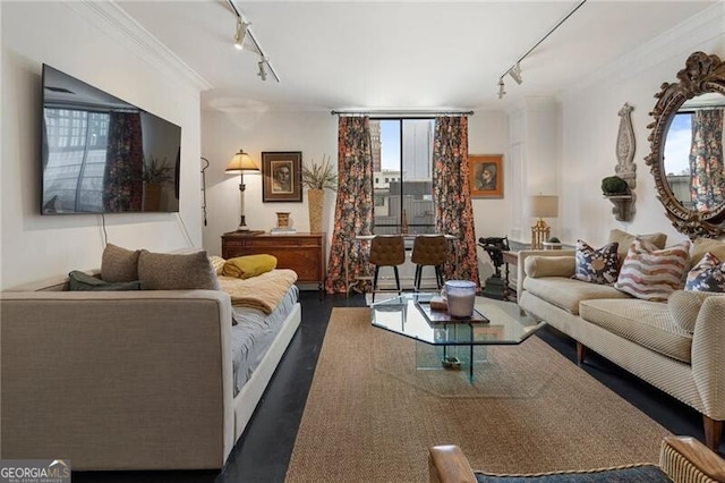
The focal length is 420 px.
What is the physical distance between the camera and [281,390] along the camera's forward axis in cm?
273

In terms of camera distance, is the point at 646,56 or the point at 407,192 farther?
the point at 407,192

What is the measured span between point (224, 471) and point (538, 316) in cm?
306

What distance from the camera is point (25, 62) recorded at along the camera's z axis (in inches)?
91.0

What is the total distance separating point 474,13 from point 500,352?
260 cm

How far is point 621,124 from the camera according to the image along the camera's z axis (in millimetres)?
4281

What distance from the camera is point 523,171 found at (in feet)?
18.9

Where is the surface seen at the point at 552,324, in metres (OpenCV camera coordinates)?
(1.63, 0.72, 3.65)

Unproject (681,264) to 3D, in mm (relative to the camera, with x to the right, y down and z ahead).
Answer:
(2272, 165, 3027)

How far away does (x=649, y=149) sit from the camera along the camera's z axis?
3.90m

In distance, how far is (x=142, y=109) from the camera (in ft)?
11.2

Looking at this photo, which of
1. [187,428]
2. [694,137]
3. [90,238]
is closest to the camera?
[187,428]

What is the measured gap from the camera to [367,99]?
547 centimetres

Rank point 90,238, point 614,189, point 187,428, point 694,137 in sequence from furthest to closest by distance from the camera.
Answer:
point 614,189 > point 694,137 > point 90,238 > point 187,428

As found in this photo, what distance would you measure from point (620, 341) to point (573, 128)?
343cm

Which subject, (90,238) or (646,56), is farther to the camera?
(646,56)

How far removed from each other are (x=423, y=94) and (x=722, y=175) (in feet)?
10.3

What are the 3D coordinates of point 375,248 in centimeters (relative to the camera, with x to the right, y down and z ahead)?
(16, 9, 521)

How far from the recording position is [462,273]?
6023 millimetres

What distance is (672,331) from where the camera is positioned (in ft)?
7.47

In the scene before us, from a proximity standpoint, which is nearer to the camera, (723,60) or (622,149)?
(723,60)

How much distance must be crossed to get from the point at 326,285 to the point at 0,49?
4332 millimetres

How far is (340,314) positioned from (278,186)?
2310mm
